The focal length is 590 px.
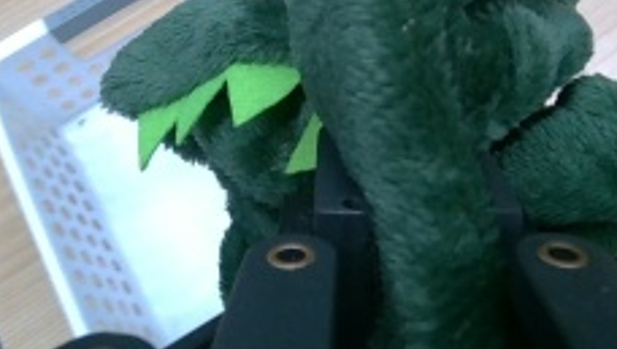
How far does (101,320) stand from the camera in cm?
28.1

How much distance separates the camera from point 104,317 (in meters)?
0.286

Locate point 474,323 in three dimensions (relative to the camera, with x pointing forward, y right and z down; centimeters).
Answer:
(7.7, 2.2, 1.9)

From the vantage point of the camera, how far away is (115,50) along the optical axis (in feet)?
1.168

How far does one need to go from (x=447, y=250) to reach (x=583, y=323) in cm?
2.0

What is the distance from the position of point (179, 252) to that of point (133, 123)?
9.1 cm

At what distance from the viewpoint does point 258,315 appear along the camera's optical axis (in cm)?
6.4

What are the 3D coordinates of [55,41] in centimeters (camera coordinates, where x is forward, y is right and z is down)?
(33.0, -14.2, -7.5)

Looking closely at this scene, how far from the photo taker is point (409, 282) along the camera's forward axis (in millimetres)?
77

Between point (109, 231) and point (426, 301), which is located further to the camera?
point (109, 231)

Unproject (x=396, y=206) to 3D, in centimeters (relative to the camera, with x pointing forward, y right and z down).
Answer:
(7.8, 1.2, 0.4)

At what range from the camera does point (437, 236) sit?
7.7cm

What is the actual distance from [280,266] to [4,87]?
0.313 meters

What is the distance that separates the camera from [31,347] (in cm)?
34.4

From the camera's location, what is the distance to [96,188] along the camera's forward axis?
36.9 cm

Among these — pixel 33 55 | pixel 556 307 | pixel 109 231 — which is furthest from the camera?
pixel 109 231

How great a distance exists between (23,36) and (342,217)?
303 millimetres

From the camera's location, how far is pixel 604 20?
1.170 ft

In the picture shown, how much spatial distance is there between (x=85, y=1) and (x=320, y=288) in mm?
306

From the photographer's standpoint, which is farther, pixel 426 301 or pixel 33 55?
pixel 33 55

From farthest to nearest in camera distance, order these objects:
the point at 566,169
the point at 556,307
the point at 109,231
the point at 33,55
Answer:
the point at 109,231 → the point at 33,55 → the point at 566,169 → the point at 556,307

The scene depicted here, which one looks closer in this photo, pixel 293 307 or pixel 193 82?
pixel 293 307
